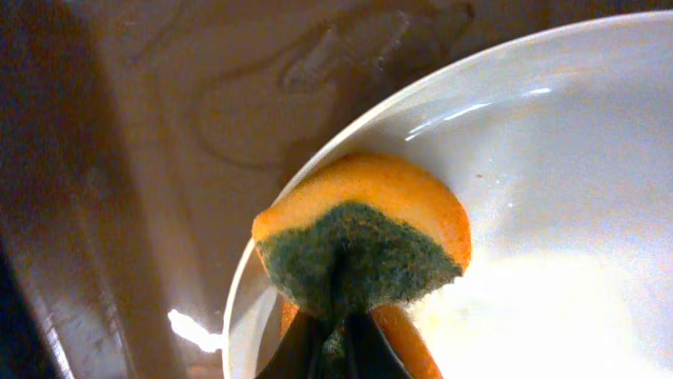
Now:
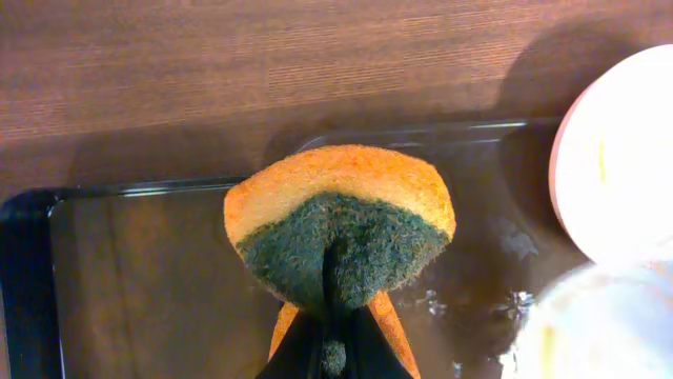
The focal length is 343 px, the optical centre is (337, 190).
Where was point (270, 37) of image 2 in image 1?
out of view
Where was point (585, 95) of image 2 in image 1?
out of view
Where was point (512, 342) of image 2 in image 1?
out of view
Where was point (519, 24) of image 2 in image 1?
out of view
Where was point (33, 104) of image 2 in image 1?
out of view
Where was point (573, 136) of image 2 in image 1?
out of view
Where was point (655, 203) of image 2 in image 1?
out of view
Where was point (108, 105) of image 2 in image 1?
out of view
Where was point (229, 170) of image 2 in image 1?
out of view
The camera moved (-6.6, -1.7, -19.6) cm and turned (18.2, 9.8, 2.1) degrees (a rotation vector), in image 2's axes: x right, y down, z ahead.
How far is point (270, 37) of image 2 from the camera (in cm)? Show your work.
Match in image 1: out of view, so can't triangulate
Depth: about 27.9 cm
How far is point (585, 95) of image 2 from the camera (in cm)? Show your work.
Match in image 1: out of view, so can't triangulate
Depth: about 25.9 cm
